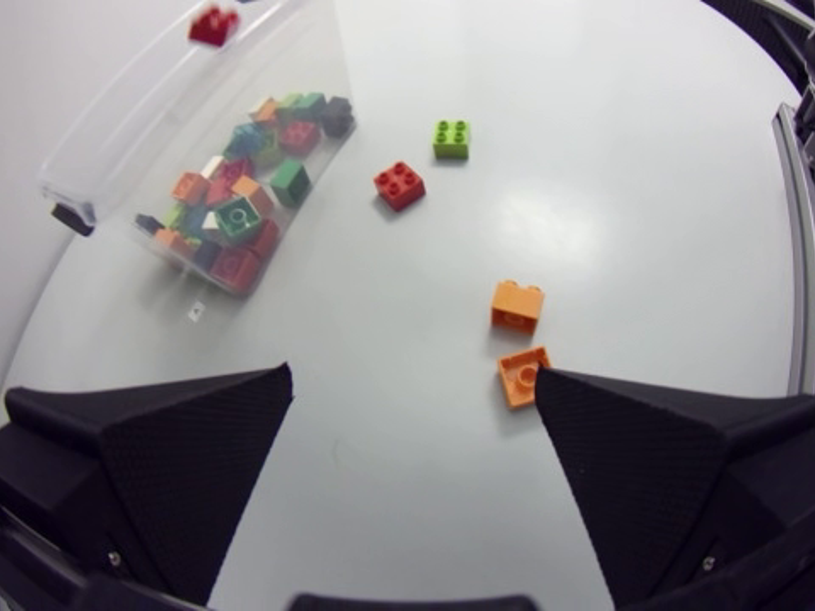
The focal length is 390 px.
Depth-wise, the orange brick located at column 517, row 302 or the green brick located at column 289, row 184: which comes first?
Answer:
orange brick
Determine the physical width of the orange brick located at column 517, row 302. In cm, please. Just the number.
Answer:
3.0
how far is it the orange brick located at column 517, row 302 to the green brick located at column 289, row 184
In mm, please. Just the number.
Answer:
215
